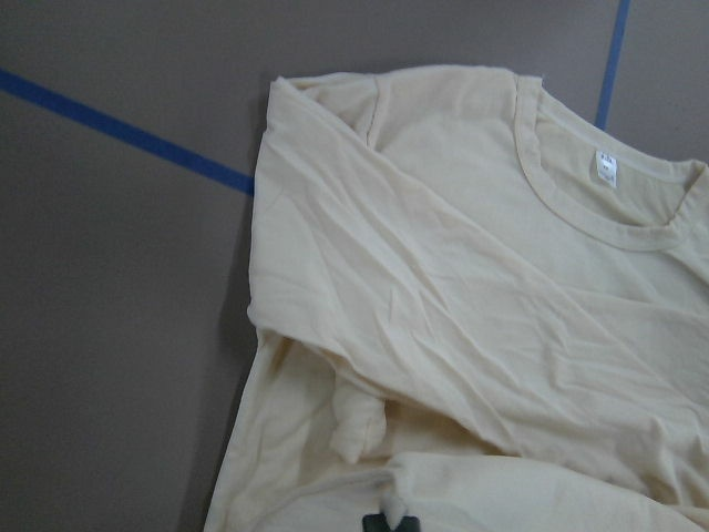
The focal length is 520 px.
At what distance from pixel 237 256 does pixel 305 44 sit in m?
0.14

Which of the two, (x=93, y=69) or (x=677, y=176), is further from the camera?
(x=677, y=176)

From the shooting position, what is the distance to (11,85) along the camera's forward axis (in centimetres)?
26.3

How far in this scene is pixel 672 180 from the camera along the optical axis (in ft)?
1.34

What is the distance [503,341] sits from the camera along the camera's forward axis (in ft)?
1.07

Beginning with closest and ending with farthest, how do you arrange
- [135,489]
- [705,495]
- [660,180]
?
[135,489] → [705,495] → [660,180]

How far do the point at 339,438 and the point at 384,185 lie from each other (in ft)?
0.49

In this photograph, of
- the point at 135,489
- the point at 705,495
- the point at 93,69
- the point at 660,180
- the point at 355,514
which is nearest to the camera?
the point at 355,514

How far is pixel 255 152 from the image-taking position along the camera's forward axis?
301 millimetres

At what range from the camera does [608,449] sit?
1.076 feet

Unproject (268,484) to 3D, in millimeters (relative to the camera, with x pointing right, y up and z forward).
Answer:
(-45, -114, 271)

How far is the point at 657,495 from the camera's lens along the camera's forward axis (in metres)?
0.33

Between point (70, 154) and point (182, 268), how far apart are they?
81 millimetres

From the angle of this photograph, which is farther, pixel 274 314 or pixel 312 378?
pixel 312 378

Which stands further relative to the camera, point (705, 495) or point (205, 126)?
point (705, 495)

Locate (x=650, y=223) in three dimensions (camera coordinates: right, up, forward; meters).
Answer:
(0.227, 0.035, 0.394)

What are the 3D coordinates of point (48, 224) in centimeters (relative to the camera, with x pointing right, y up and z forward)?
(-15.5, 2.3, 26.0)

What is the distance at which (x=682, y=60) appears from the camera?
0.43 m

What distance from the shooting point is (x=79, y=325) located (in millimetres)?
259

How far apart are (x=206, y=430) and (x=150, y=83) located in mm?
192

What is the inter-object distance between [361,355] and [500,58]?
0.794ft

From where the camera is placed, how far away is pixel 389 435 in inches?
11.43

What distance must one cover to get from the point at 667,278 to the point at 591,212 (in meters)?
0.08
